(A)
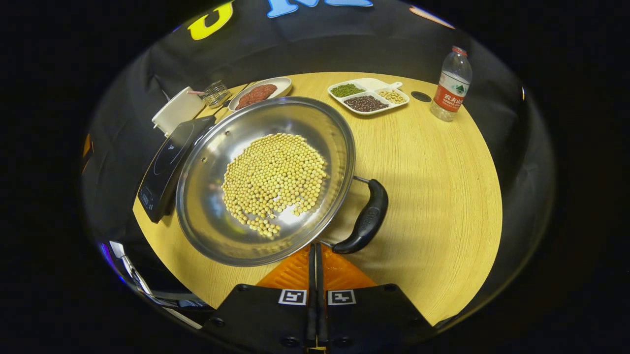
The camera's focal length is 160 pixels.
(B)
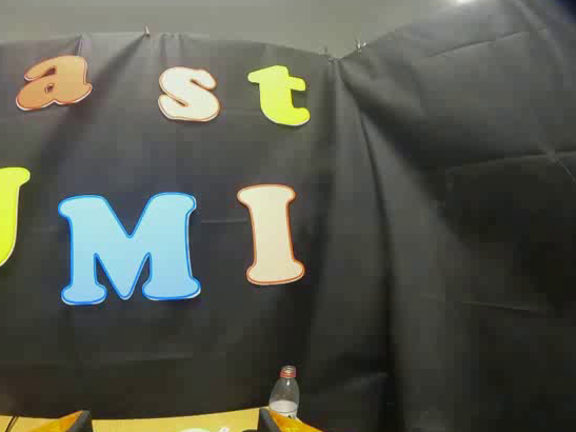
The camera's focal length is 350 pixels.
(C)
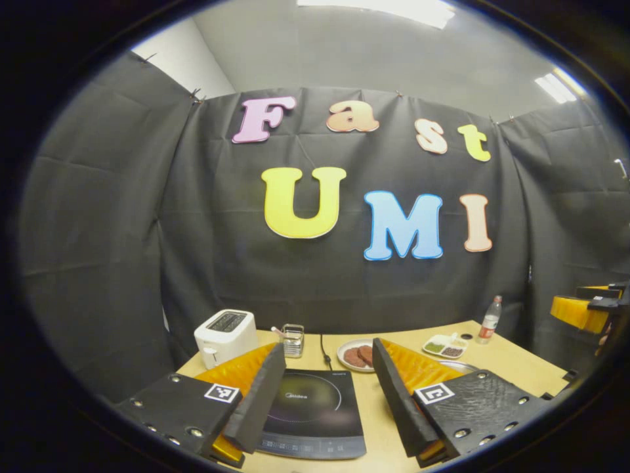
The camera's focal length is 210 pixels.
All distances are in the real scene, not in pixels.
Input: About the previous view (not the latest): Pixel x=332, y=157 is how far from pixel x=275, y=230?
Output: around 0.366 meters
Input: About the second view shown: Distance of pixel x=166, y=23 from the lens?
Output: around 0.984 meters
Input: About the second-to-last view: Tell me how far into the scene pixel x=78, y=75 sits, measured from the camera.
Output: around 0.766 meters
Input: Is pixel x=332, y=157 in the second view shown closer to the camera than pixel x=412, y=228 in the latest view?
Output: no
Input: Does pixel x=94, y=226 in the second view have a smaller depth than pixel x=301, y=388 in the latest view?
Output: no
